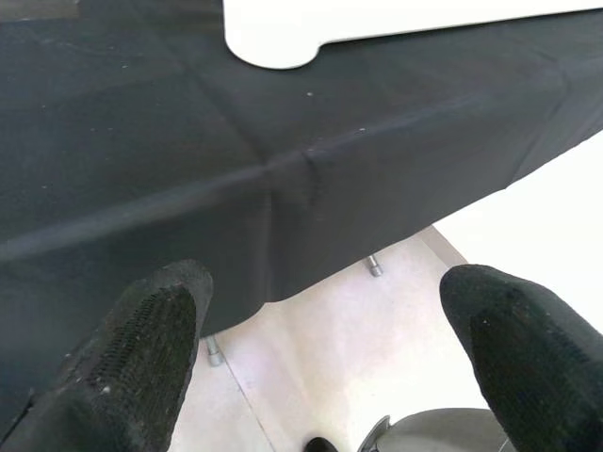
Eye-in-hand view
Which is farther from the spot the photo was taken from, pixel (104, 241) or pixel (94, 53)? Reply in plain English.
Checking pixel (104, 241) against pixel (94, 53), the farther from the camera turns out to be pixel (94, 53).
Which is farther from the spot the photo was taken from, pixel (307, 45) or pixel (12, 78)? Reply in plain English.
Checking pixel (307, 45) against pixel (12, 78), the farther from the camera turns out to be pixel (307, 45).
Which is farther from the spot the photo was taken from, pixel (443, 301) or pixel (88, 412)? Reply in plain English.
Checking pixel (443, 301) against pixel (88, 412), the farther from the camera turns out to be pixel (443, 301).
